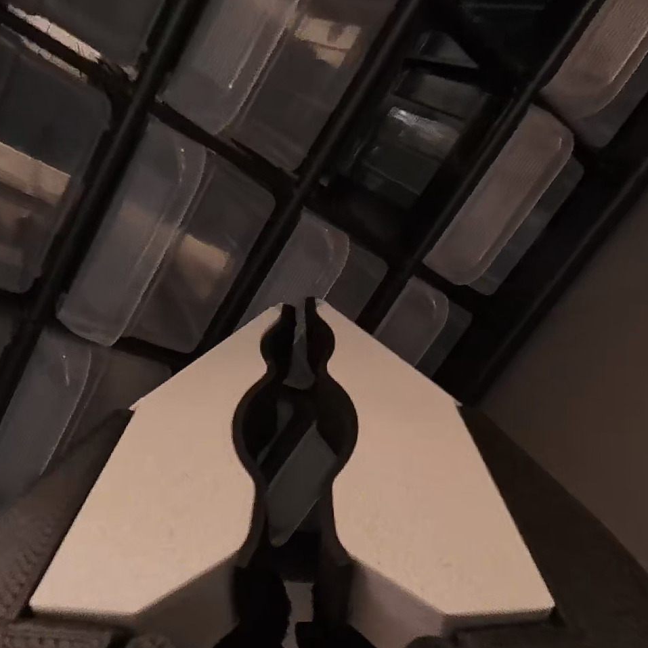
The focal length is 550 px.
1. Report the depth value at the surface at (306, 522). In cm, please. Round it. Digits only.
22
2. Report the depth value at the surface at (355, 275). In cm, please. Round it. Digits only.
17
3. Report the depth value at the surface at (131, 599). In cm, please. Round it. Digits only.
6
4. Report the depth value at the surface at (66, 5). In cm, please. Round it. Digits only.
11
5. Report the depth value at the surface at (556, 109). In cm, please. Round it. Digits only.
17
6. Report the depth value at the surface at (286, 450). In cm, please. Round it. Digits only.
19
